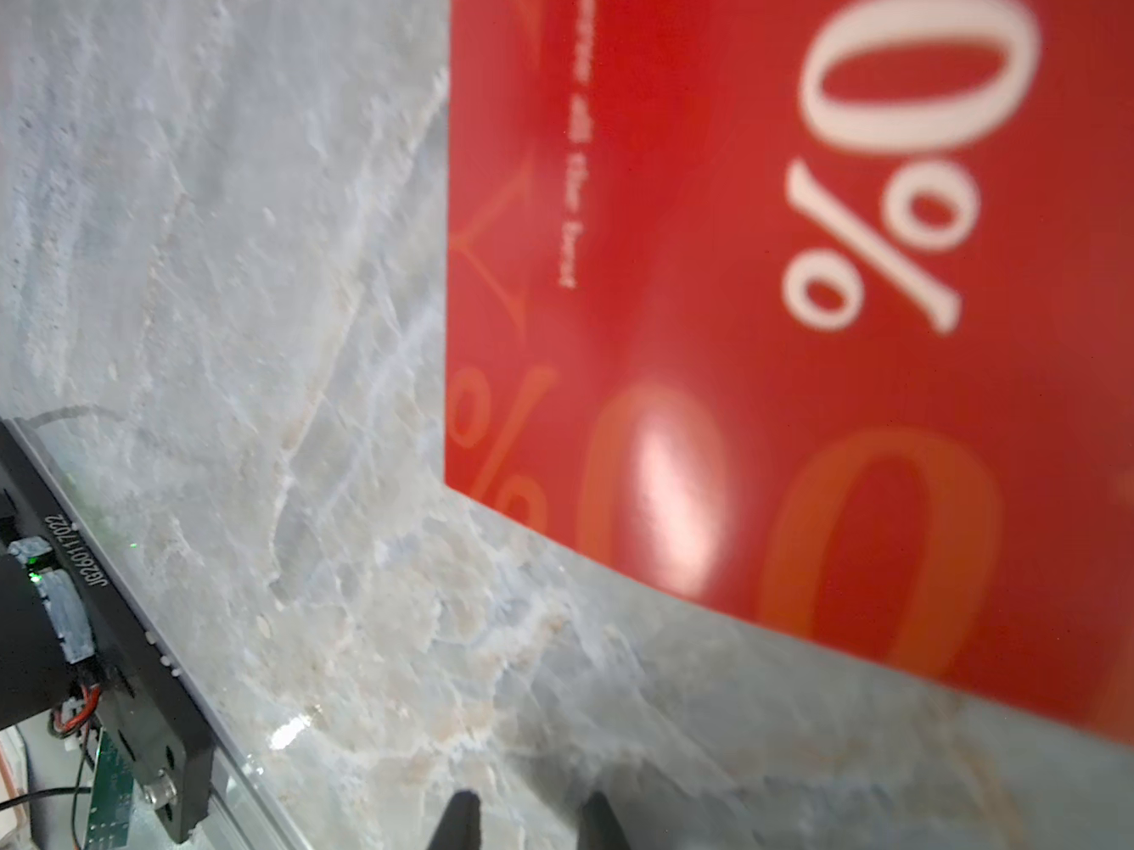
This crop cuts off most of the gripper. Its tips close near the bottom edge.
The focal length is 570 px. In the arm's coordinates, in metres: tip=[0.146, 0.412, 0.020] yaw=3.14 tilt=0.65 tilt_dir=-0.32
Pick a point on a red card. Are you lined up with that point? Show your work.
Red card: at (923, 293)
Spot straight below the gripper: (564, 797)
Gap right in the image ~ 0.041 m
Gap up in the image ~ 0.077 m
Image right, in the arm's axes = (cos(yaw), sin(yaw)) = (cos(3.14), sin(3.14)) = (-1.000, 0.002)
Image up, in the arm's axes = (-sin(yaw), cos(yaw)) = (-0.002, -1.000)
Move = gap right * image right + gap up * image up = 0.041 * (-1.000, 0.002) + 0.077 * (-0.002, -1.000) = (-0.041, -0.077) m
Goal = tip + move = (0.146, 0.412) + (-0.041, -0.077) = (0.105, 0.335) m
Length of the move = sqrt((-0.041)**2 + (-0.077)**2) = 0.087 m
Lined up (within 0.02 m)? 0.087 >= 0.02, so no
